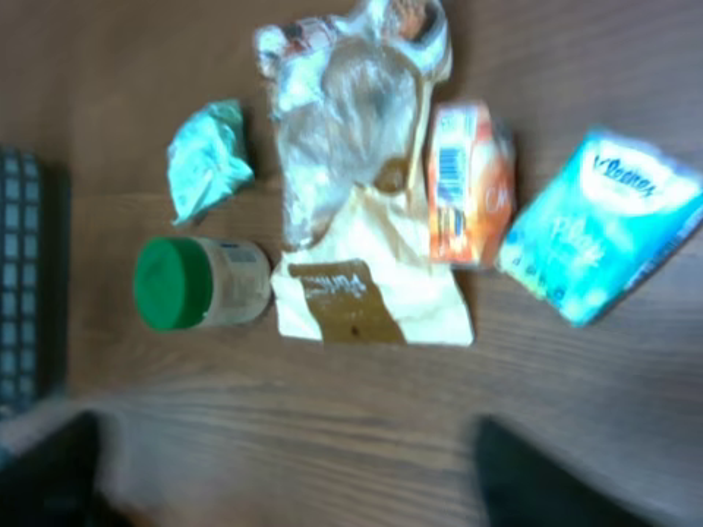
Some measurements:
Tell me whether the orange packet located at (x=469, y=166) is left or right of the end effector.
right
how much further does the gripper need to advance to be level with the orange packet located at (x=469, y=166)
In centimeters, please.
around 14.5 centimeters
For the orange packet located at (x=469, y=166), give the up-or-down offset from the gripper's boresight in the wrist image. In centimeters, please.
up by 2.1 centimeters
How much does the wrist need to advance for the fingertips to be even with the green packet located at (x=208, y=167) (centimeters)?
around 30.9 centimeters
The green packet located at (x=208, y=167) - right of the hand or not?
no
